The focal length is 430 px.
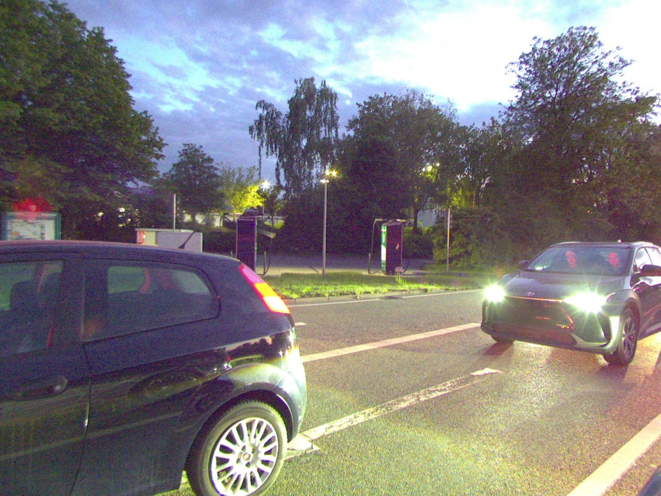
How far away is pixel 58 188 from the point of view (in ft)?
60.3

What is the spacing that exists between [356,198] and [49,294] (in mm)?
34598

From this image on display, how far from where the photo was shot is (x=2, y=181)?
1718 cm

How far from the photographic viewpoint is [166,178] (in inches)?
1843

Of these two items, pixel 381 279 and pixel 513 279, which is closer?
pixel 513 279

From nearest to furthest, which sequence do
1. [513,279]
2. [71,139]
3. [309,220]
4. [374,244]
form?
[513,279], [71,139], [309,220], [374,244]

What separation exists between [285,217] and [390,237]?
18329 mm

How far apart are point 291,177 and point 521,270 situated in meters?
28.9

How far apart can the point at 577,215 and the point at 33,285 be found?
3635 cm

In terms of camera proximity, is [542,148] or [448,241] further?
[542,148]

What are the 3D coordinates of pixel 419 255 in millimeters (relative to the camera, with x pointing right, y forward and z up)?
(8036, 39114, -621)

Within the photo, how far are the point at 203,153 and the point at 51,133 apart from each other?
25.8m

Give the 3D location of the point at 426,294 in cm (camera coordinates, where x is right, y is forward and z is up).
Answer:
(288, 1302, -134)

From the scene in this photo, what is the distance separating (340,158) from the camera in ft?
121

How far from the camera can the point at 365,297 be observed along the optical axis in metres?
12.1

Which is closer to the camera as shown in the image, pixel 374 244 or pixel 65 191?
pixel 65 191

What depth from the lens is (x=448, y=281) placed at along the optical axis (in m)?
16.7

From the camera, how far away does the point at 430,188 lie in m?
40.6

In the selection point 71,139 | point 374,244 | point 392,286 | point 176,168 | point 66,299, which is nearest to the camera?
point 66,299

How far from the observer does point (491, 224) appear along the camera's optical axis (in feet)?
81.7

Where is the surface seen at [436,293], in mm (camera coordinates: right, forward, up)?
(3248, 13272, -1348)

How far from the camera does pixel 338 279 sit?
15780 millimetres

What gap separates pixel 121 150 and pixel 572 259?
1888cm
